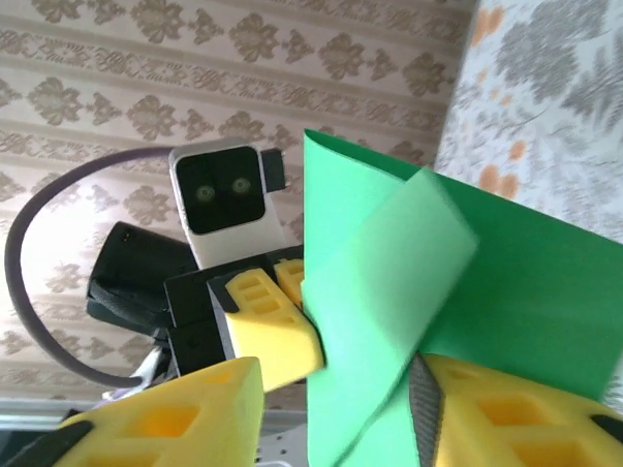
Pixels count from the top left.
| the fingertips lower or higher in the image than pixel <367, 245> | Lower. |
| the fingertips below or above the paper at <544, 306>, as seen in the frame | Below. |
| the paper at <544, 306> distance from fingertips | 47mm. |
